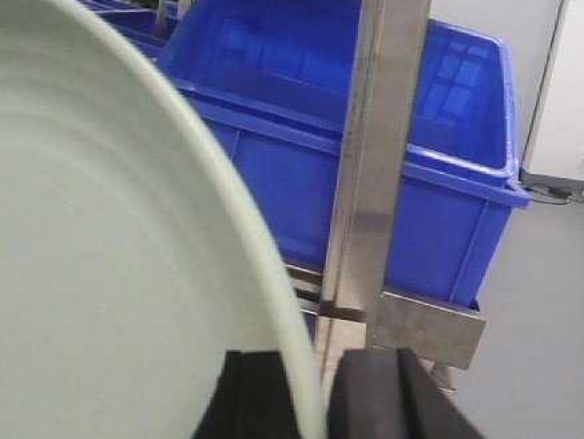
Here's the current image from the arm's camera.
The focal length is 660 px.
- Could you check if the surface at (426, 131) is closer to the camera than 280 centimetres?
- Yep
- Would the surface at (104, 311) be more than 25 centimetres from the camera in this shot?
- Nope
- How far off is the green plate @ (54, 265) from whoever took this picture?
- Around 14.9 centimetres
- Nearer to camera: the blue bin @ (426, 158), or the surface at (35, 343)?
- The surface at (35, 343)
